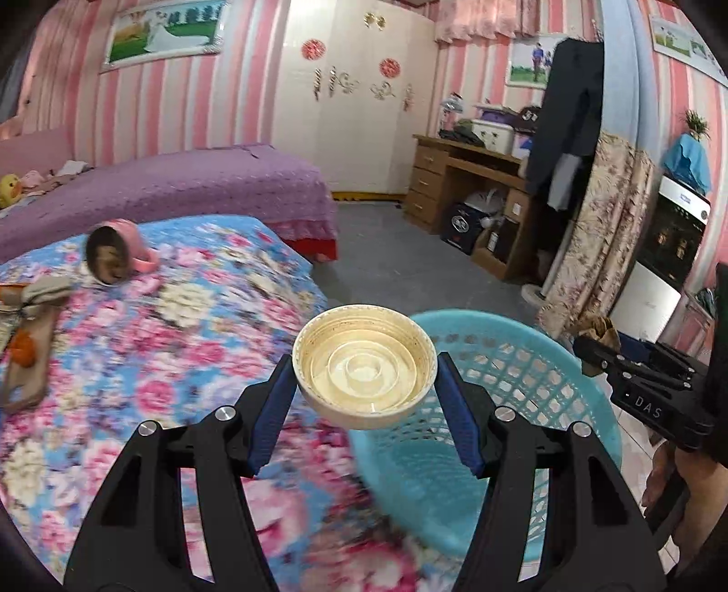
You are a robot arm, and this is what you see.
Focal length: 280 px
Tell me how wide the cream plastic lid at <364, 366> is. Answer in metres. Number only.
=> 0.056
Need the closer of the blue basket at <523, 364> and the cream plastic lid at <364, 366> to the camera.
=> cream plastic lid
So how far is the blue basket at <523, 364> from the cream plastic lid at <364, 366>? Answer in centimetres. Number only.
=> 24.7
